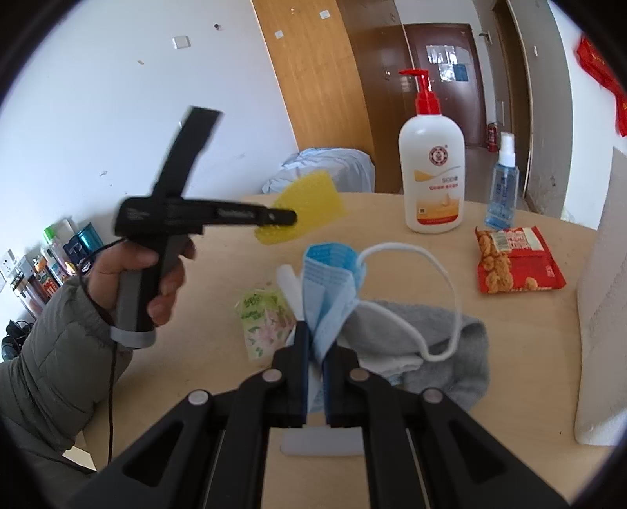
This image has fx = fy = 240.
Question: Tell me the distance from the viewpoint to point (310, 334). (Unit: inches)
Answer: 4.2 inches

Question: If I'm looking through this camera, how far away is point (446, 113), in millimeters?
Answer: 2636 millimeters

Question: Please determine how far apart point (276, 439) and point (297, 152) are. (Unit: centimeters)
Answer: 180.2 centimeters

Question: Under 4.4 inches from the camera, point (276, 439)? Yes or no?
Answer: no

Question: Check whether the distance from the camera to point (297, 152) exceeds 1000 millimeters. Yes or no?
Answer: yes

